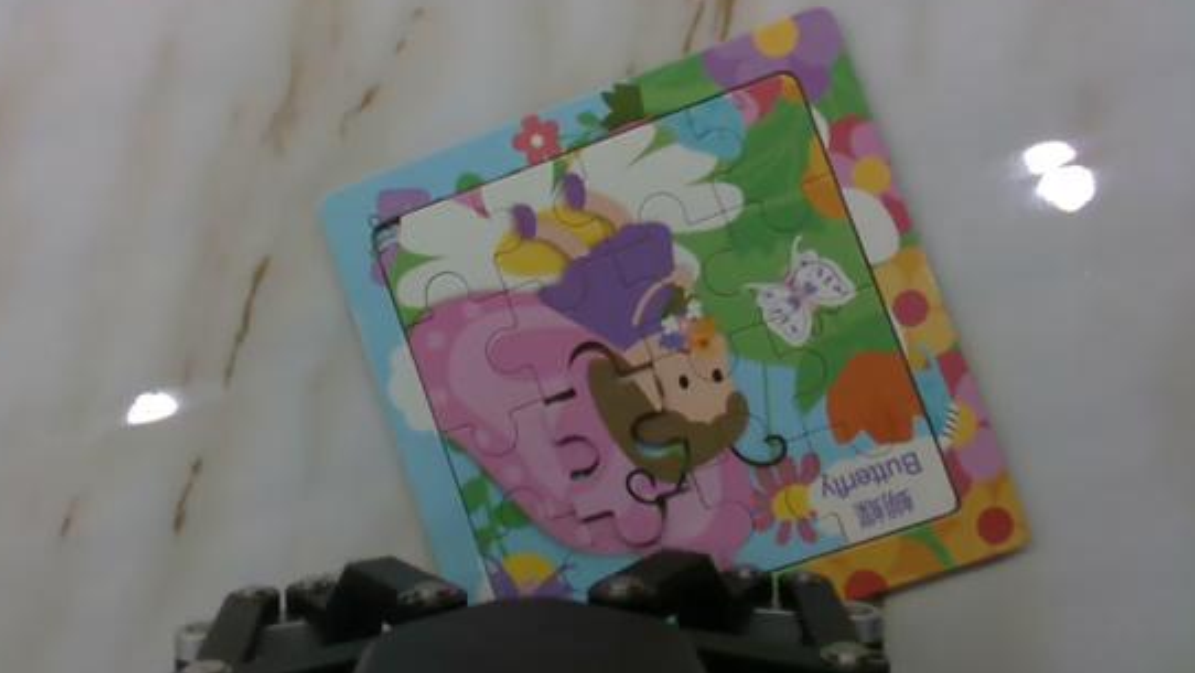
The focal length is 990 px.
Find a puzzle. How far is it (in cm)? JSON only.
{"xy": [662, 345], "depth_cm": 26.4}
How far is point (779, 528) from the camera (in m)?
0.26
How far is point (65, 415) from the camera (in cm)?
28.8
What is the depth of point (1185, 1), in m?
0.26
